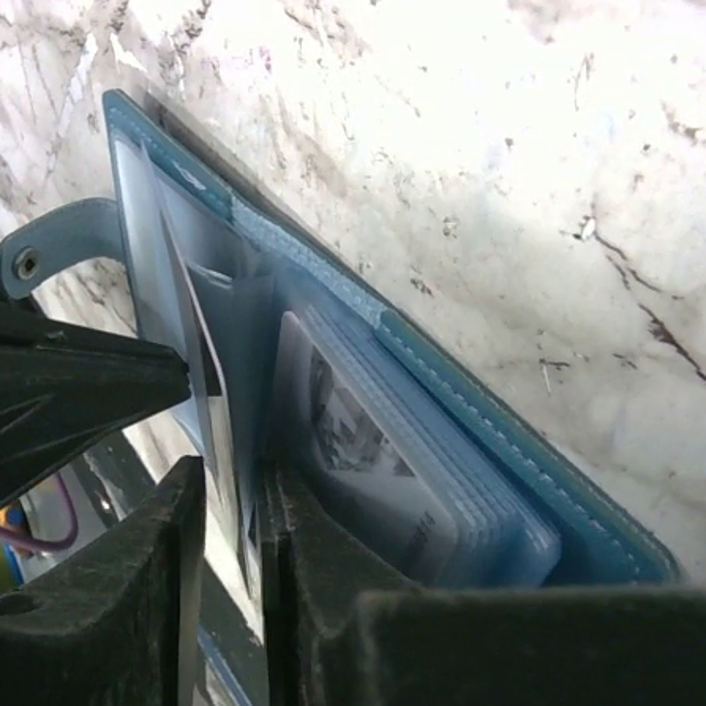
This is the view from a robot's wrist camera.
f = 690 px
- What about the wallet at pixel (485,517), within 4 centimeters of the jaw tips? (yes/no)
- no
